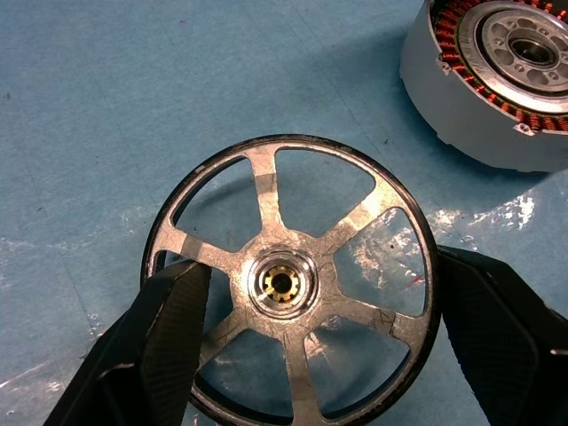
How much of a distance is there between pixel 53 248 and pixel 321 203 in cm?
9.5

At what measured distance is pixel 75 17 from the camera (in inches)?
5.97

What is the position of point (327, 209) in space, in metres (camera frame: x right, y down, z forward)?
(0.017, -0.003, 0.134)

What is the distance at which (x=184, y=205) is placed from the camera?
9.9 cm

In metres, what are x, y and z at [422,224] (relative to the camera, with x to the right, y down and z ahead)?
(0.036, 0.002, 0.092)

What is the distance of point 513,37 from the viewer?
143 millimetres

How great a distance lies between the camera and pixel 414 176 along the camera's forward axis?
0.14 m

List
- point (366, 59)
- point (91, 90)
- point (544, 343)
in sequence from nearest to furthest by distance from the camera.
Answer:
point (544, 343) → point (91, 90) → point (366, 59)

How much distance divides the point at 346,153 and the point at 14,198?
0.12 meters

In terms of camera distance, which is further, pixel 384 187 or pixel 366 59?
pixel 366 59

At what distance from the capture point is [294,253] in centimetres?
9.3

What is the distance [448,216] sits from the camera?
14.0 centimetres

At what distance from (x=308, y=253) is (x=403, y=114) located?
3.74 inches

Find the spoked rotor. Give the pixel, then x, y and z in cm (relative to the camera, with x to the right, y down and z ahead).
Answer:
(293, 284), at (0.3, 1.8, 9.3)

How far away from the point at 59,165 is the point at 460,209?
6.12 inches

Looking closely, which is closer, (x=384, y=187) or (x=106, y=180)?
(x=384, y=187)

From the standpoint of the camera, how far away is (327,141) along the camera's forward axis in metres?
0.10

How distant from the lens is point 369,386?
11.4 centimetres
